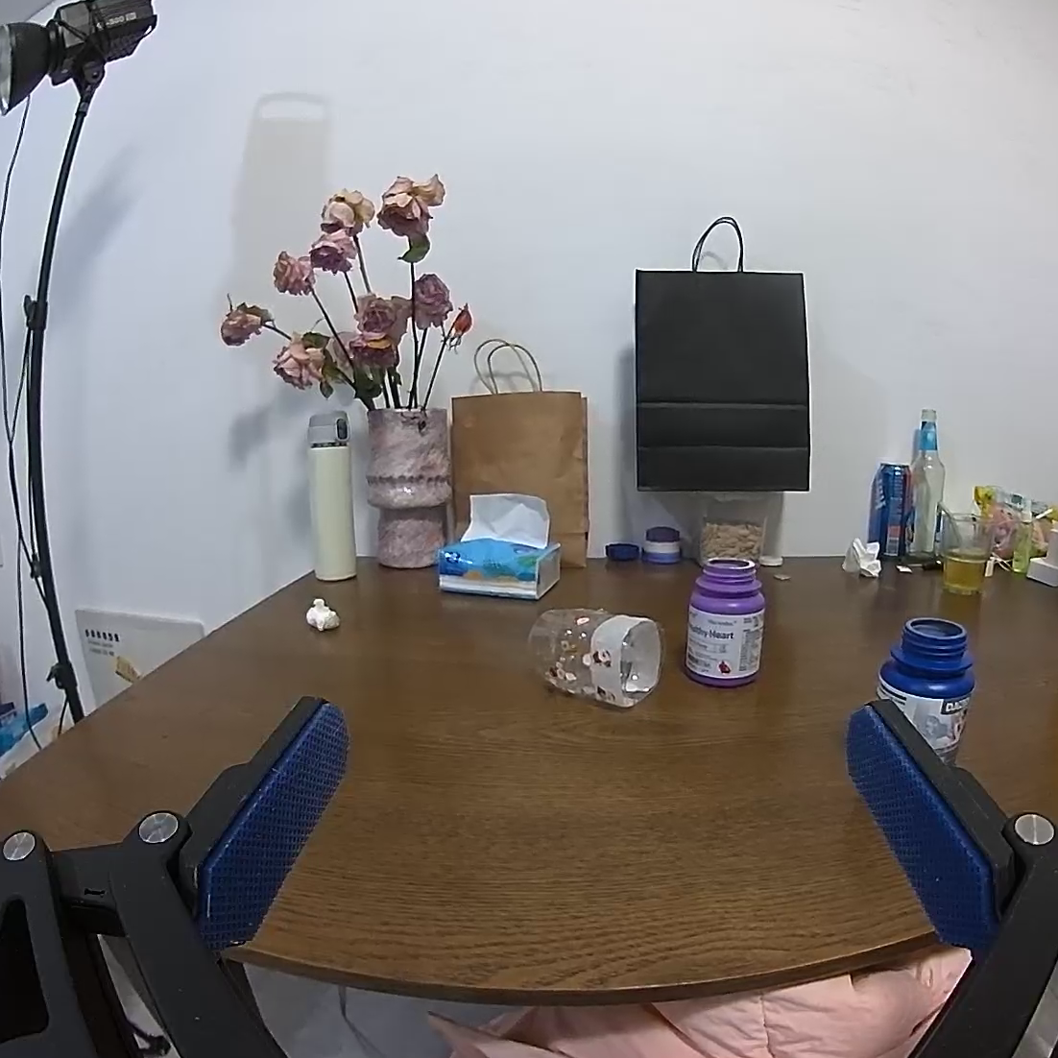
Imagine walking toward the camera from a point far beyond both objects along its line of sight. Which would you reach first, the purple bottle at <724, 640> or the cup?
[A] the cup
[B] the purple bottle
[A] the cup
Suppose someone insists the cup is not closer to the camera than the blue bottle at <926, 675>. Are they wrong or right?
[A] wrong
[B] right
[B] right
